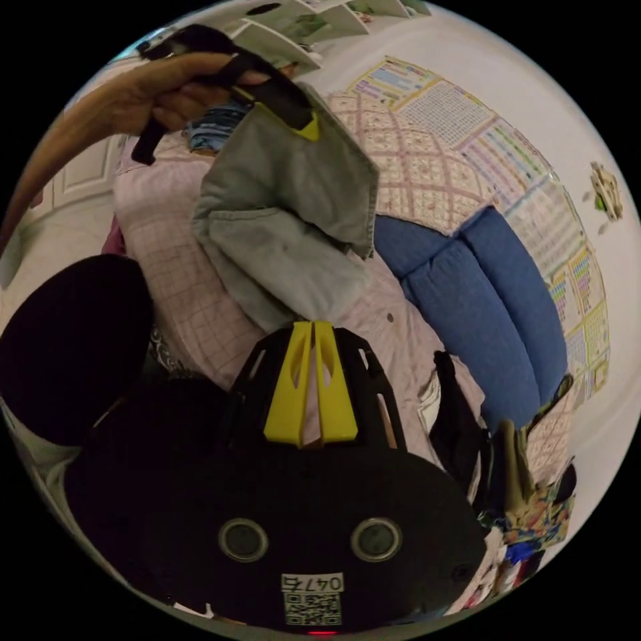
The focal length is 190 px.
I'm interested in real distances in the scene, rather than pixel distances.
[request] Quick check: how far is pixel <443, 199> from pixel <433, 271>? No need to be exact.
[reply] 34 centimetres
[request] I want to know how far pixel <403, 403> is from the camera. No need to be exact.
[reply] 40 centimetres
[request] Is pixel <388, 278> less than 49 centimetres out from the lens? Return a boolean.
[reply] False
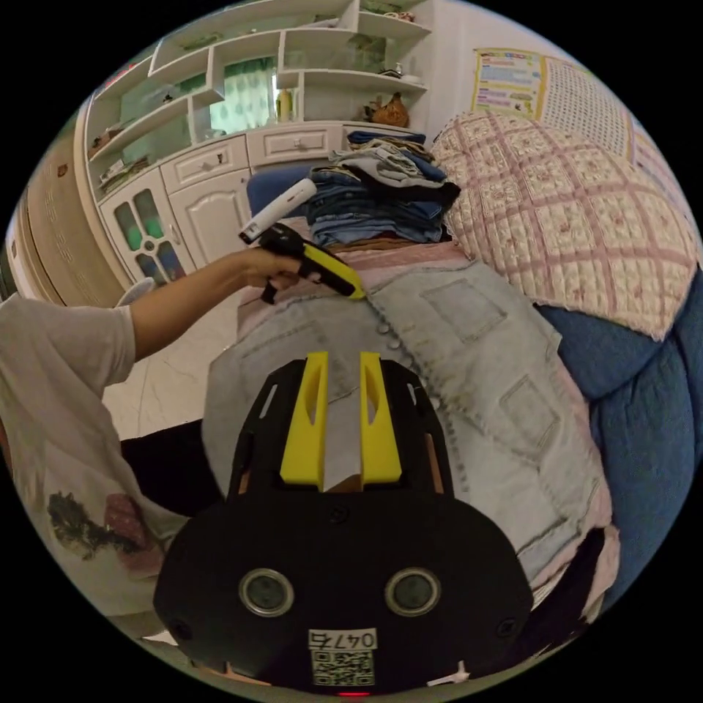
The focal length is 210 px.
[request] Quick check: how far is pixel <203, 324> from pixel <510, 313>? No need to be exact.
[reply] 197 centimetres
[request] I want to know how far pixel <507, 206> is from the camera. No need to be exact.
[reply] 45 centimetres
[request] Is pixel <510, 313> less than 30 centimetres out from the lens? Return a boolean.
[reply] False
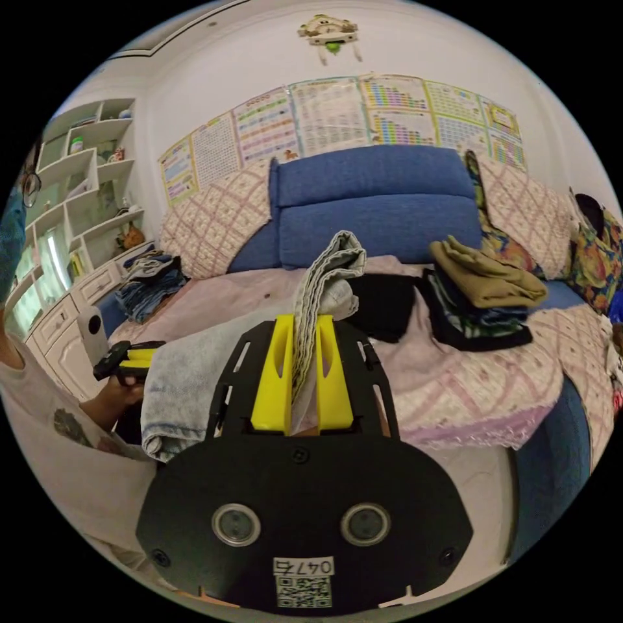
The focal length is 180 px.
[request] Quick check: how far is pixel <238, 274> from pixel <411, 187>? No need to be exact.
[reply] 118 centimetres
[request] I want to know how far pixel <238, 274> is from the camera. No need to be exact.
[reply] 116 centimetres
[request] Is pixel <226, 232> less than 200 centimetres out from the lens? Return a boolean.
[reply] True
